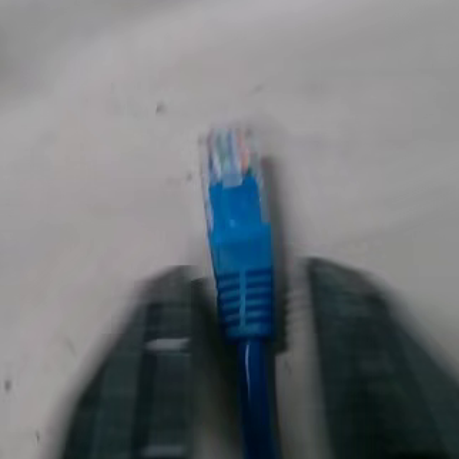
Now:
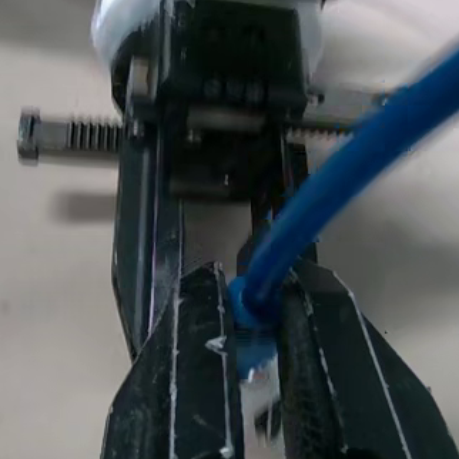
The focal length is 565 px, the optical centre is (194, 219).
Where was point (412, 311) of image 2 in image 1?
[351, 262]
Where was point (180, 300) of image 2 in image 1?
on the gripper
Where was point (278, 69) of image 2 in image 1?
moved
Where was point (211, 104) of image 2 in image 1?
moved
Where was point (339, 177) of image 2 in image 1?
on the gripper
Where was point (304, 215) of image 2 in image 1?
on the gripper
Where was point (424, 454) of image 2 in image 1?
on the gripper
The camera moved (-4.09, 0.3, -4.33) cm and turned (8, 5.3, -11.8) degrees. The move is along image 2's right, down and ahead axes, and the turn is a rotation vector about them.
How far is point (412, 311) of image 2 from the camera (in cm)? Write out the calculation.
Match in image 1: (351, 262)
Lens distortion: small
Without the rotation = (351, 262) rotated by (-8, -5.3, 11.8) degrees = (279, 367)
Disparity in x = 279 − 412 = -133 px
Pixels from centre = 279 − 194 = 85 px
Depth = (focal length × move right − pixels from centre × move ahead) / disparity = (565 × (-4.09) − 85 × (-4.33)) / (-133) = (-2310.85 − (-368.05)) / (-133) = -1942.8 / (-133) = 14.6 cm
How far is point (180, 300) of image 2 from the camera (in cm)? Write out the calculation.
Match in image 1: it moves with the camera, so can't triangulate
Depth by eye ≈ 7.9 cm
